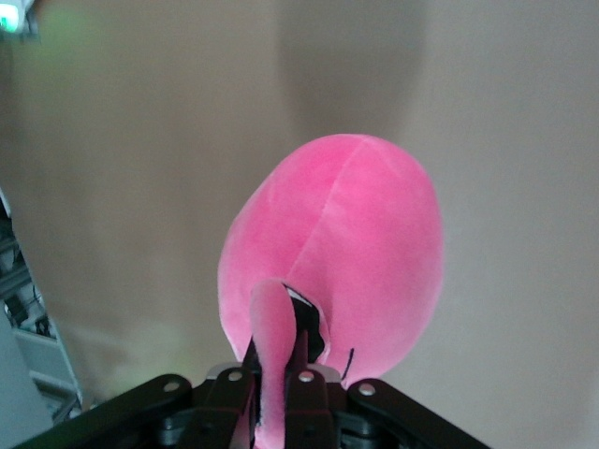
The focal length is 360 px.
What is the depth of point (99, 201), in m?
0.641
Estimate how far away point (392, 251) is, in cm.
20.7
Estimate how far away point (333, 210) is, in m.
0.205
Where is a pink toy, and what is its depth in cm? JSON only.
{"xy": [340, 228], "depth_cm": 20.1}
